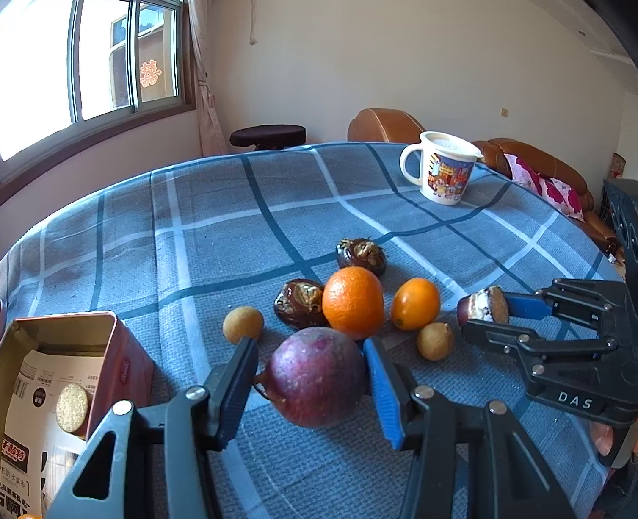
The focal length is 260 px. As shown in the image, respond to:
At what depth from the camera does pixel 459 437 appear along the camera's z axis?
0.059m

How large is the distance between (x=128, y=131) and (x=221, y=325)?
5.243 feet

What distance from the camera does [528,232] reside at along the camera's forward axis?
0.946 ft

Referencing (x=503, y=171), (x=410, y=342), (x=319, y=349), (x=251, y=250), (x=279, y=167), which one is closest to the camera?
(x=319, y=349)

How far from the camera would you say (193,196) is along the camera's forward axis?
0.285m

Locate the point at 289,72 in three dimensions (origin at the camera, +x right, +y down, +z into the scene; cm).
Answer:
(-24.1, -168.1, 186.3)

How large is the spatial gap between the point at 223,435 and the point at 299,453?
0.226 feet

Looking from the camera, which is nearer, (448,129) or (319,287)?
(319,287)

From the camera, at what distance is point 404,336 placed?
6.79 inches

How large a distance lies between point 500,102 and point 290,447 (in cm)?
305.0

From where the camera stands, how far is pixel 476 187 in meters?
0.382

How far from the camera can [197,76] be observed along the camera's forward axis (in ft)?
5.270

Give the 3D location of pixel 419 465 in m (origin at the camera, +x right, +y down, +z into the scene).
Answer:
(0.026, 0.051, 0.046)

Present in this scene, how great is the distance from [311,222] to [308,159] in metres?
0.118

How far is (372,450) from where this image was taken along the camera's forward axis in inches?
4.27

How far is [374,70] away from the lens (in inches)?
71.52

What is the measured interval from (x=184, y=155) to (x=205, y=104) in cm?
50.2

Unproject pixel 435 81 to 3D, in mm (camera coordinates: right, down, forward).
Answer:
(1080, -1655, 1800)

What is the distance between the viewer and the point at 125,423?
49 millimetres

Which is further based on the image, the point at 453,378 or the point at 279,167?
the point at 279,167

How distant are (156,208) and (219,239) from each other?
102mm

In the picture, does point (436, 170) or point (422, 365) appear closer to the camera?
point (422, 365)

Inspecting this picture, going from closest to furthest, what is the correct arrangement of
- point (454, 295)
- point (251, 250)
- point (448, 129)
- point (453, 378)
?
point (453, 378) < point (454, 295) < point (251, 250) < point (448, 129)
